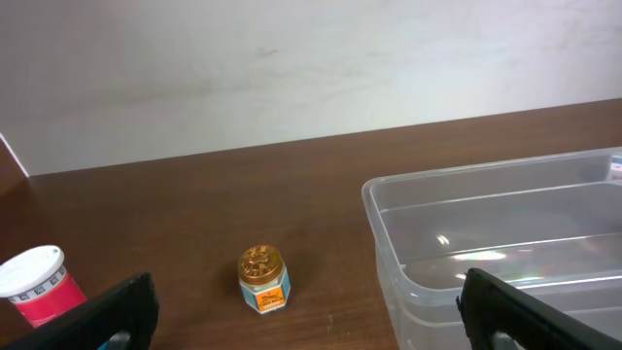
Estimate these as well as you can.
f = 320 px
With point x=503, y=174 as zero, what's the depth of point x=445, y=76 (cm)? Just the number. 28.9
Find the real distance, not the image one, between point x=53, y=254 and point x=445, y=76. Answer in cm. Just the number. 61.8
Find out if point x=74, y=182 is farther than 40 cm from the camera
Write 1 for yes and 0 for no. 1
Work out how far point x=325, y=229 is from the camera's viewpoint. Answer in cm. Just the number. 38.4
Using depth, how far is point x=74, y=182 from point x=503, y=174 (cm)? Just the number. 68.8
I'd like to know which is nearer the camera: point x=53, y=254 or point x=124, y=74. point x=53, y=254
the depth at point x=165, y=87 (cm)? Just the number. 56.5
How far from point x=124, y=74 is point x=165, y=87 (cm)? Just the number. 7.0
